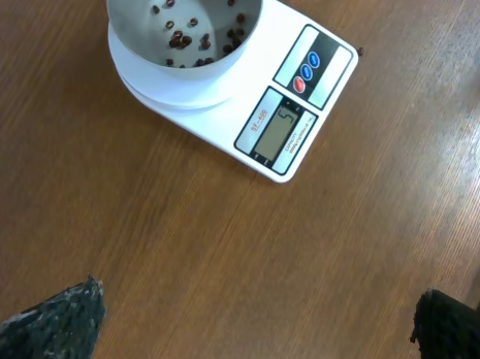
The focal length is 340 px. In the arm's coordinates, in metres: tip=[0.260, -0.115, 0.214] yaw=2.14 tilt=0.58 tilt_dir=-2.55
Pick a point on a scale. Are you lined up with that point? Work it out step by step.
Scale: pixel (285, 103)
Where the gripper would land: (266, 252)
Error right in the image ≈ 0.017 m
Error up in the image ≈ 0.139 m
Image right, in the arm's axes = (cos(yaw), sin(yaw)) = (cos(2.14), sin(2.14)) = (-0.539, 0.842)
Image up, in the arm's axes = (-sin(yaw), cos(yaw)) = (-0.842, -0.539)
Move = error right · image right + error up · image up = 0.017 · (-0.539, 0.842) + 0.139 · (-0.842, -0.539) = (-0.126, -0.061) m
Goal = tip + move = (0.260, -0.115) + (-0.126, -0.061) = (0.134, -0.176) m
Length of the move = √((-0.126)² + (-0.061)²) = 0.140 m
Lined up (within 0.02 m)? 0.140 ≥ 0.02, so no
